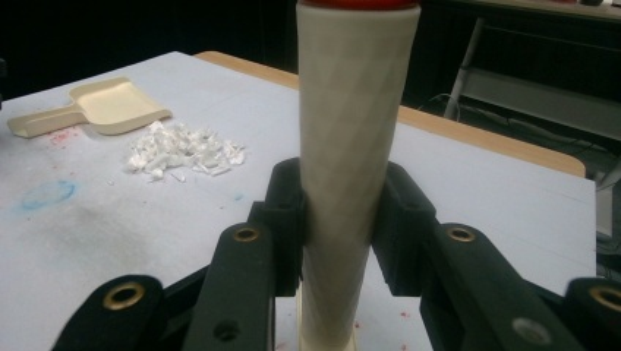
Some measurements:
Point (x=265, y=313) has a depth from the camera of 51 millimetres.
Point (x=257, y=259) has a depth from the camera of 64 millimetres.
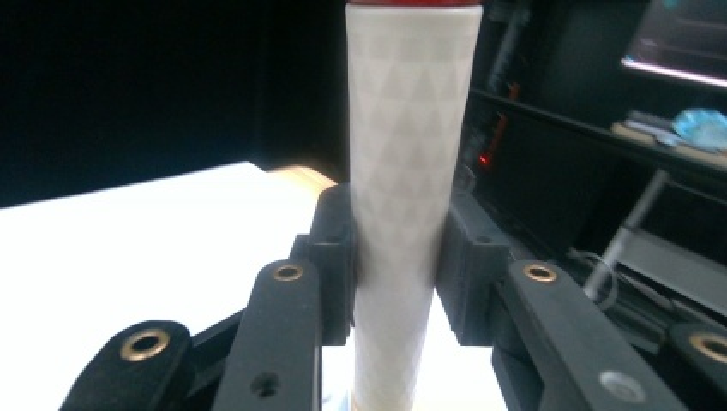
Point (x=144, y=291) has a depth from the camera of 276 millimetres.
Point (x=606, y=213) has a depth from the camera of 1432 millimetres.
